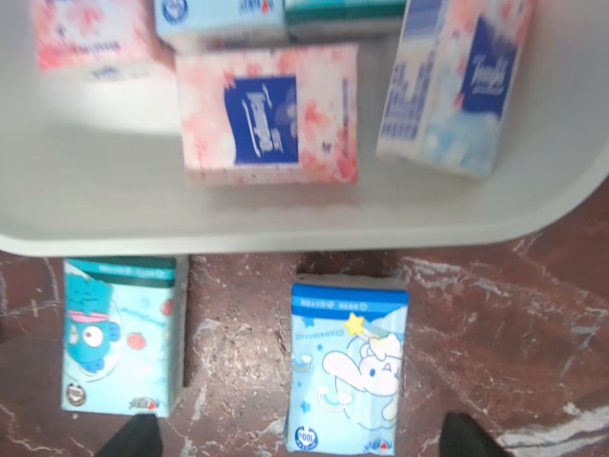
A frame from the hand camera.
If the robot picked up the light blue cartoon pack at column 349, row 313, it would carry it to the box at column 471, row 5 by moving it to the right in the frame.
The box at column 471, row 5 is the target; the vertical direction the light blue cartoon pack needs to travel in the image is up.
